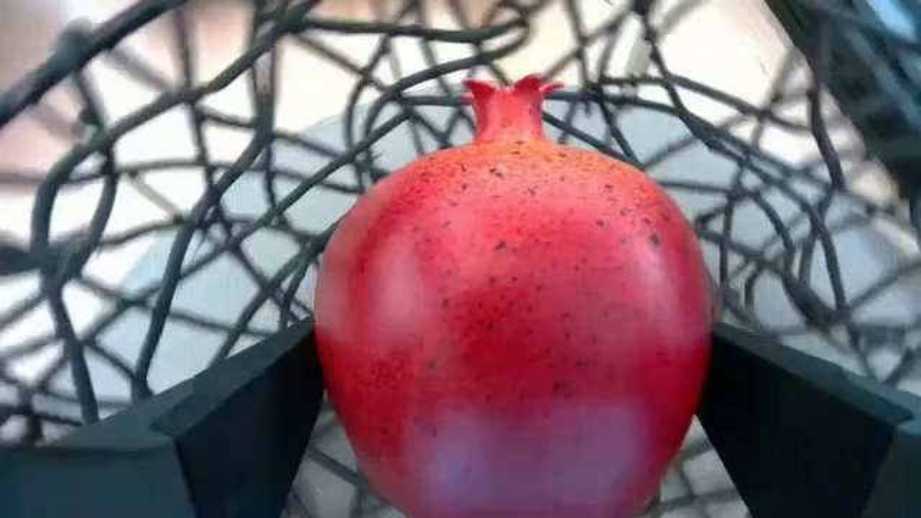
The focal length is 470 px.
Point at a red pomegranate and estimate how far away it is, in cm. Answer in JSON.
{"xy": [514, 294], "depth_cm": 6.8}
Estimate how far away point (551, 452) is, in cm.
7.2
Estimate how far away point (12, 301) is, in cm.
19.6
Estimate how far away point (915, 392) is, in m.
0.16
